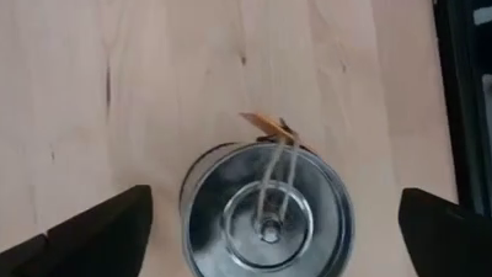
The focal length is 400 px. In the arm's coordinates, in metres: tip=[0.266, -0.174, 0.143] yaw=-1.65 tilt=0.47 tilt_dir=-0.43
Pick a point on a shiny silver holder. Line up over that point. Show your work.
Shiny silver holder: at (267, 230)
Going straight down, the gripper lands at: (236, 192)
Offset right in the picture: about 0.014 m
Offset up in the picture: about -0.017 m
Picture right, in the arm's axes = (cos(yaw), sin(yaw)) = (cos(-1.65), sin(-1.65)) = (-0.079, -0.997)
Picture up, in the arm's axes = (-sin(yaw), cos(yaw)) = (0.997, -0.079)
Move = offset right * picture right + offset up * picture up = 0.014 * (-0.079, -0.997) + (-0.017) * (0.997, -0.079) = (-0.018, -0.013) m
New position = tip + move = (0.266, -0.174) + (-0.018, -0.013) = (0.248, -0.187) m
Length of the move = sqrt((-0.018)^2 + (-0.013)^2) = 0.022 m
Lined up before the move (within 0.02 m)? 0.022 >= 0.02, so no
